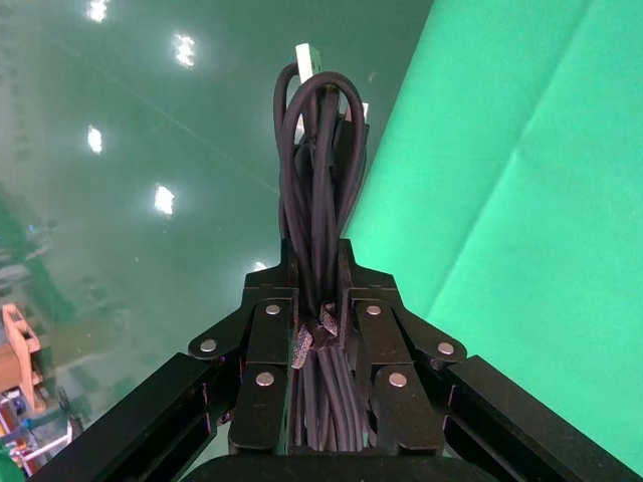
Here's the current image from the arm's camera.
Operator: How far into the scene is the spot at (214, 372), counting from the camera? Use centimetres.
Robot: Roughly 10 centimetres
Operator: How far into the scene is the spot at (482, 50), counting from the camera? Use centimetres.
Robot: Roughly 34 centimetres
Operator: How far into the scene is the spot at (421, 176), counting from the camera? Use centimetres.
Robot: Roughly 40 centimetres
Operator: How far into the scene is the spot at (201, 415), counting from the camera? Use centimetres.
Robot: Roughly 10 centimetres
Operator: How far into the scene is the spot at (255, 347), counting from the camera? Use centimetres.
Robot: Roughly 10 centimetres
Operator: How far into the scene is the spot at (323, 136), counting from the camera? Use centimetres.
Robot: Roughly 14 centimetres
